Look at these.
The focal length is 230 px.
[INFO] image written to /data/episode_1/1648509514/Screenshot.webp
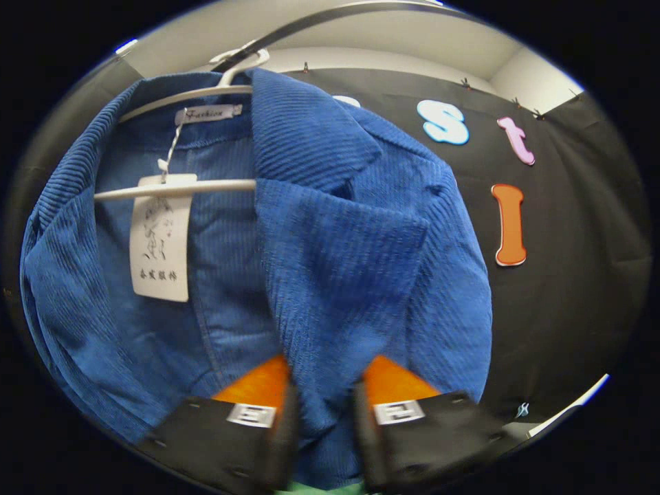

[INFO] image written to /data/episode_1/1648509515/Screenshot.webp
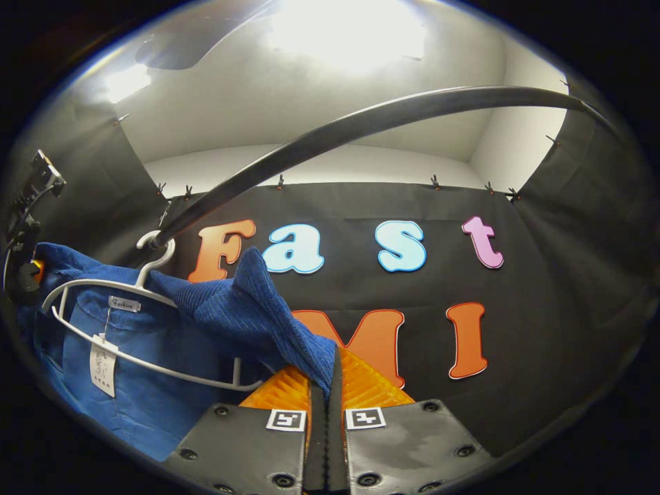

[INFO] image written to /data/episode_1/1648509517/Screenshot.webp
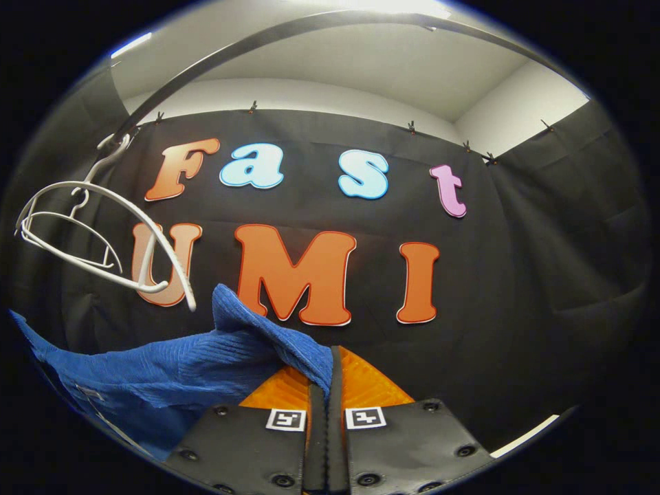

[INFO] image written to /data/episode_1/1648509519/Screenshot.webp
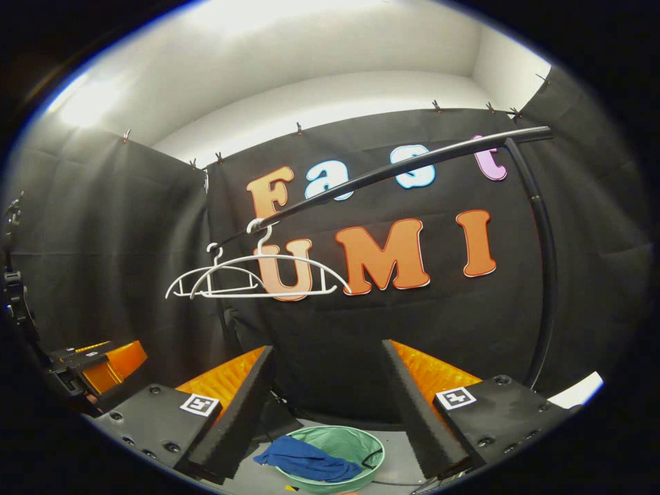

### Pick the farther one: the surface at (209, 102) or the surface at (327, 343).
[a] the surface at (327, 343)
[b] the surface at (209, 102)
b

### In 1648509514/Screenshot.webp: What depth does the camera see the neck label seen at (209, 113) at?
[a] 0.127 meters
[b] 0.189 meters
a

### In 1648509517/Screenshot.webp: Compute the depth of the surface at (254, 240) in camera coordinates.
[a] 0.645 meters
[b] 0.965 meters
a

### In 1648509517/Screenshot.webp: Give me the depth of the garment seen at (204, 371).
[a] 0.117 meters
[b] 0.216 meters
a

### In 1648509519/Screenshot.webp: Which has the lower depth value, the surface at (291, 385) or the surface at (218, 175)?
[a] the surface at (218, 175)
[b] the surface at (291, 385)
b

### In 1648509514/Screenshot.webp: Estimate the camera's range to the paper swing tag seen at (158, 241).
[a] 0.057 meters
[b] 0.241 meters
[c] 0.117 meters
c

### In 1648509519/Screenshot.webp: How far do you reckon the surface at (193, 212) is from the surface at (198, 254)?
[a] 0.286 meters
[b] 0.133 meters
a

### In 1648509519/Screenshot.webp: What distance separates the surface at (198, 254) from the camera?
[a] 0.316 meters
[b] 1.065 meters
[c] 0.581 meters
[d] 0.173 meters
b

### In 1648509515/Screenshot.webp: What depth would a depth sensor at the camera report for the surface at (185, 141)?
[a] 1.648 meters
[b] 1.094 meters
a

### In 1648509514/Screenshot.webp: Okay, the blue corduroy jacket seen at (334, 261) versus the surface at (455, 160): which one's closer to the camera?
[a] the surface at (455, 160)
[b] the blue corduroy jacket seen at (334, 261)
b

